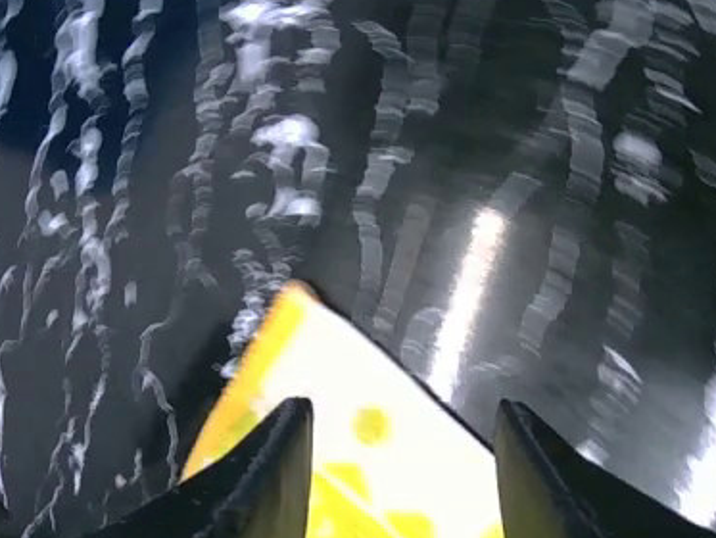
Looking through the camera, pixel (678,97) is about 230 millimeters away.
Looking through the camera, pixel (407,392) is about 286 millimeters away.
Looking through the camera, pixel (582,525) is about 82 millimeters away.
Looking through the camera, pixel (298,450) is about 130 millimeters away.
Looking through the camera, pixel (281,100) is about 309 millimeters away.
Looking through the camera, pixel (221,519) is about 87 millimeters away.
